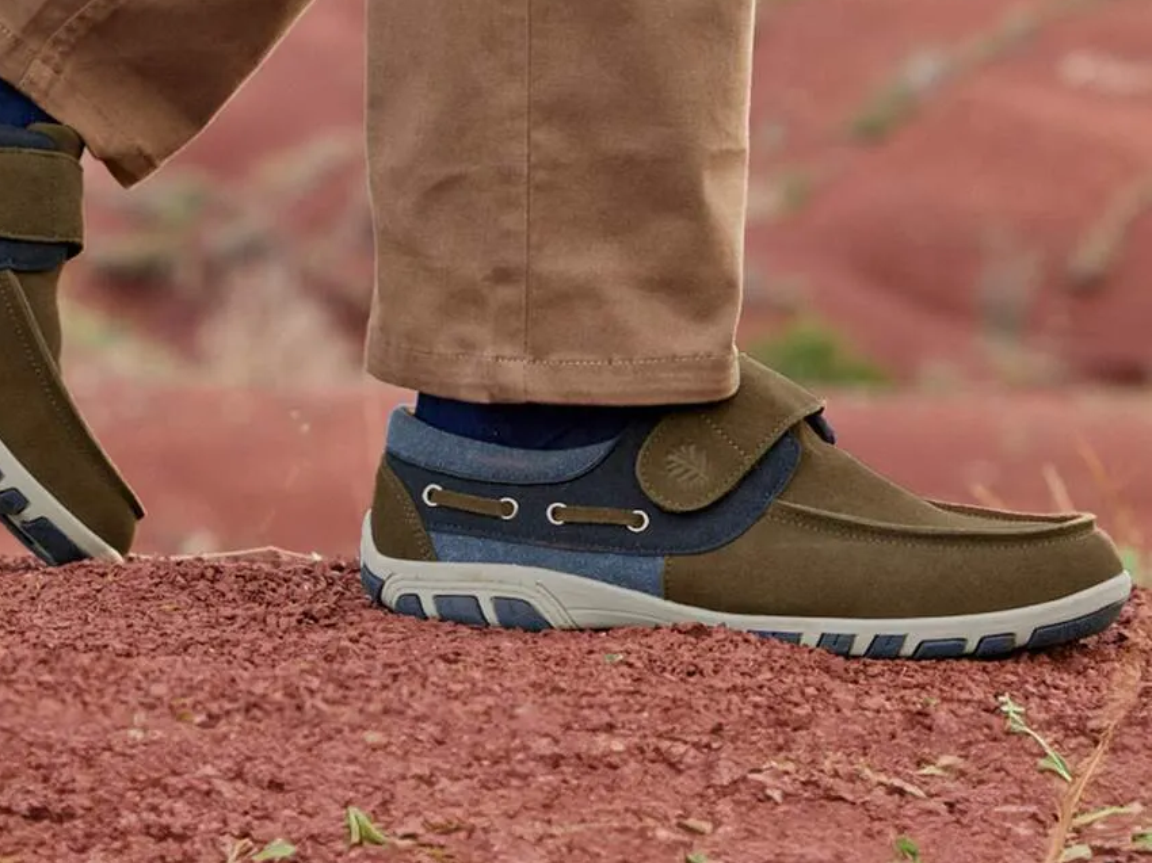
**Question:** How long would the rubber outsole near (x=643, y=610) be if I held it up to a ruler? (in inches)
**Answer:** Roughly 11.6 in.

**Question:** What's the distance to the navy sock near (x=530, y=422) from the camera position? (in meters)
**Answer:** Roughly 1.357 m.

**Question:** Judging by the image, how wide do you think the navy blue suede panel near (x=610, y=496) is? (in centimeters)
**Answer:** Roughly 4.3 cm.

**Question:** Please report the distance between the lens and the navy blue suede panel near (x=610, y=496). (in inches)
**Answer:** Roughly 53.1 in.

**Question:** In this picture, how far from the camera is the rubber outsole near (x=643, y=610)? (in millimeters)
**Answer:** Roughly 1351 mm.

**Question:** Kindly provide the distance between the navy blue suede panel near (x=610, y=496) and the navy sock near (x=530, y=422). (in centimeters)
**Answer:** Roughly 4.4 cm.

